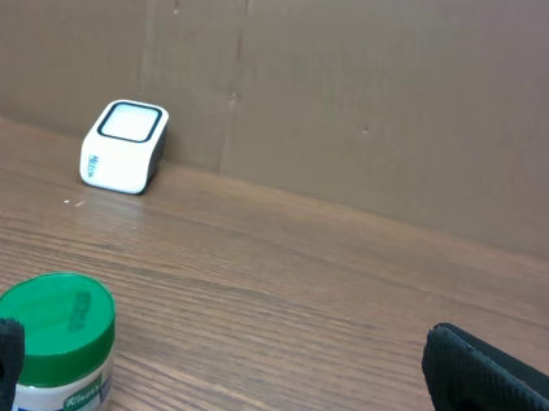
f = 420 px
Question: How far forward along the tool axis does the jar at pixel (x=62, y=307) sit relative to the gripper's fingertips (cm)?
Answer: About 11.5 centimeters

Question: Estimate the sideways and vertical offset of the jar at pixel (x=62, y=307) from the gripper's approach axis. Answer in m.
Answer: Left 0.092 meters, down 0.088 meters

